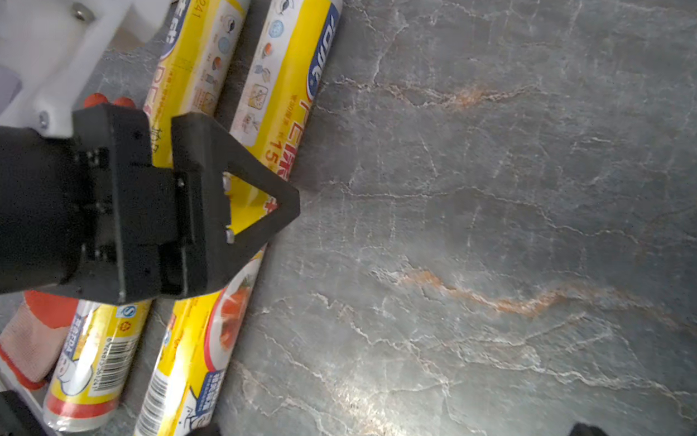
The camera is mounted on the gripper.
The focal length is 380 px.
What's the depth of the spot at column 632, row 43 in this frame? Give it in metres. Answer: 0.180
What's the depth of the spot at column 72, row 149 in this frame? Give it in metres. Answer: 0.149
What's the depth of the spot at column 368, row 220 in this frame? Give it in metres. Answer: 0.227
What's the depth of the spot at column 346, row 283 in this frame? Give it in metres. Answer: 0.228
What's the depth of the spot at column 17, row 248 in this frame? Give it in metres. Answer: 0.129
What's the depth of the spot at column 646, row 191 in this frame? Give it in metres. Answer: 0.168
